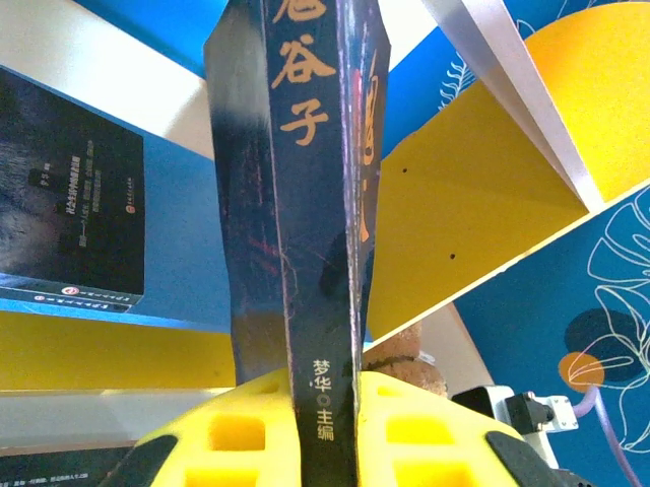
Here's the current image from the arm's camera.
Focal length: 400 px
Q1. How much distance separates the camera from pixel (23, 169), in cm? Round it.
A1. 23 centimetres

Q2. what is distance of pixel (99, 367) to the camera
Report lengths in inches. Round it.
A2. 14 inches

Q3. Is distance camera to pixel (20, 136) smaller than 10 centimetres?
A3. no

